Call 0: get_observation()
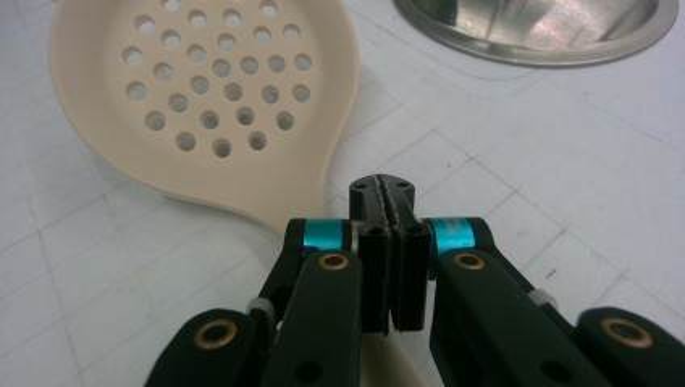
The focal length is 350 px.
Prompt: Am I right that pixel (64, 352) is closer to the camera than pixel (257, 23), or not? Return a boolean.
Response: True

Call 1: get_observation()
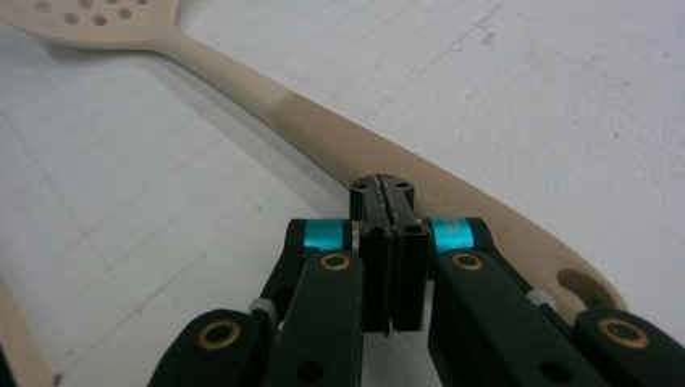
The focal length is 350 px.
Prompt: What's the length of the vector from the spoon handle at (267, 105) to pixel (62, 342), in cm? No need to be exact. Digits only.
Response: 11

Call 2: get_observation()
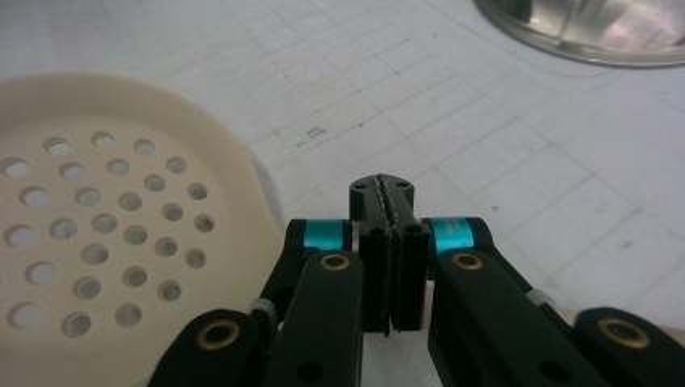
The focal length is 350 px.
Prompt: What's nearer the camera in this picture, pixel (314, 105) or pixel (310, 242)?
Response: pixel (310, 242)

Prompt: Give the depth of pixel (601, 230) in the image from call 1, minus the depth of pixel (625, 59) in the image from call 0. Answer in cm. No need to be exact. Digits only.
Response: -5

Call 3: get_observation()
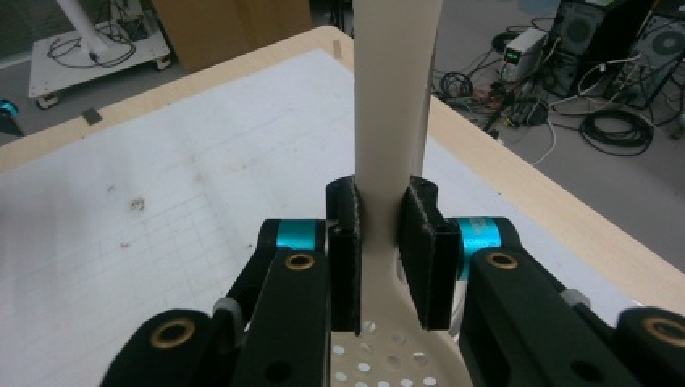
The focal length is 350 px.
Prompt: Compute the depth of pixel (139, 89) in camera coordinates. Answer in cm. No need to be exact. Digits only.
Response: 182

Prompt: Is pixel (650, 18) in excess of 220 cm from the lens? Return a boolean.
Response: False

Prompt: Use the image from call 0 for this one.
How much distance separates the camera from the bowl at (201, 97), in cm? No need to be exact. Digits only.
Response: 12

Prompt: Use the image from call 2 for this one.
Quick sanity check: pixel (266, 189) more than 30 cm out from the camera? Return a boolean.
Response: False

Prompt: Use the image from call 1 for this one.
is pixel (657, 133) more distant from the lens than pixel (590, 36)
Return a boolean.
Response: False

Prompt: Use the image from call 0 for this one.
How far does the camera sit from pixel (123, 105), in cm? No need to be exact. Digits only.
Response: 12

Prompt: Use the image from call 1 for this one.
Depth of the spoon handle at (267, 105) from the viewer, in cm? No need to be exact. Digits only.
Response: 14

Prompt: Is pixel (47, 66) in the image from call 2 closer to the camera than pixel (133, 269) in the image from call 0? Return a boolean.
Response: False

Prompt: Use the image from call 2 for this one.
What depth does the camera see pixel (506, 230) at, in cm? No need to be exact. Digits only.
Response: 13

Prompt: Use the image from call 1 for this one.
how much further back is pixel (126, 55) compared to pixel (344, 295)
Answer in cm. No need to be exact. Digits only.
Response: 13

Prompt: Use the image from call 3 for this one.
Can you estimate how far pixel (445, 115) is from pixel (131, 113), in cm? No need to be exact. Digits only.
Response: 48

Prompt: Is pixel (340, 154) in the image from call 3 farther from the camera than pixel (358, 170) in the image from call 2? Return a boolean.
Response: True

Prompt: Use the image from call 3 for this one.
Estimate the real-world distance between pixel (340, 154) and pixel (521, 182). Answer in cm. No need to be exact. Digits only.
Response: 21

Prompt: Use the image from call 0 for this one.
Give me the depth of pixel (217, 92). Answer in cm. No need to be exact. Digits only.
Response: 12

